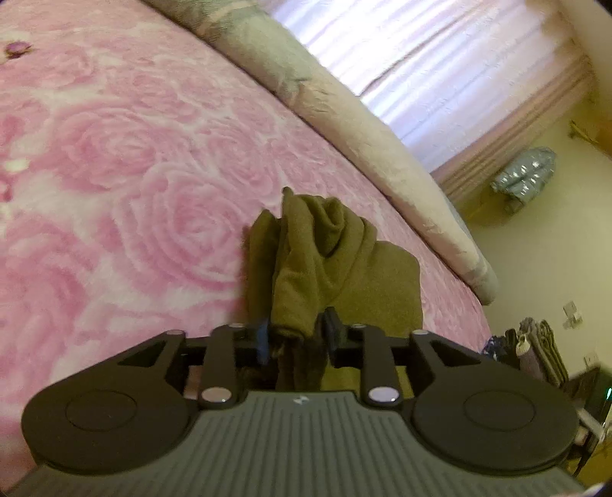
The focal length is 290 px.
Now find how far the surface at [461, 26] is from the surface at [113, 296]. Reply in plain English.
Roughly 208.0 centimetres in a straight line.
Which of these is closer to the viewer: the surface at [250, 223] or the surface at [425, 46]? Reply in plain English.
Looks like the surface at [250, 223].
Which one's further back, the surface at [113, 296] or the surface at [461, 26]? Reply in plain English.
The surface at [461, 26] lies farther out.
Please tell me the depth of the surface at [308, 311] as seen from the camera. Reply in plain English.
I'd estimate 14.3 centimetres.
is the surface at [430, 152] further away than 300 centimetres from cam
No.
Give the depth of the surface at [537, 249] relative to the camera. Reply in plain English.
Its depth is about 159.5 centimetres.
